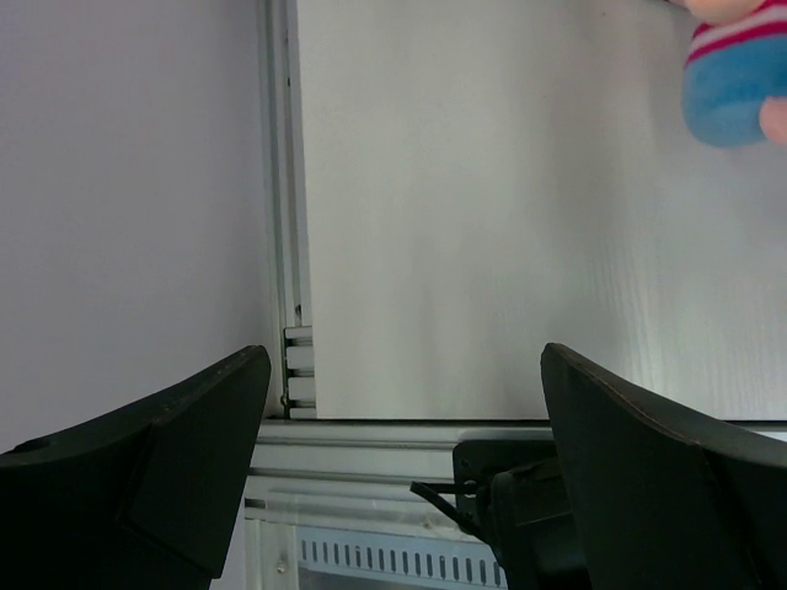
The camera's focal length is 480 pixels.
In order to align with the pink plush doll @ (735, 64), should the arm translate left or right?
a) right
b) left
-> a) right
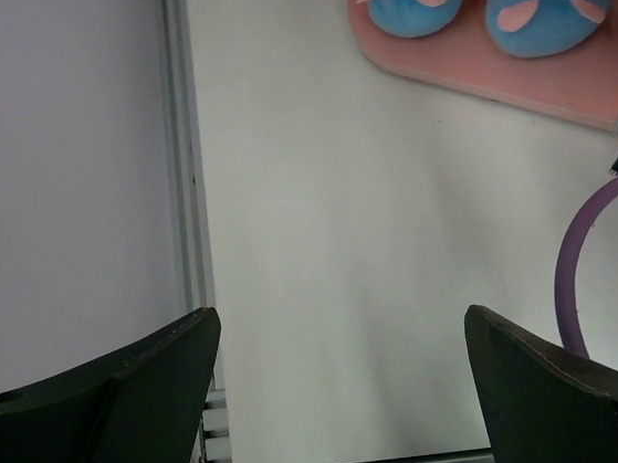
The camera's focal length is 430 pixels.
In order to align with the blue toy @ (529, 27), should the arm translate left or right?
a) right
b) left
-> a) right
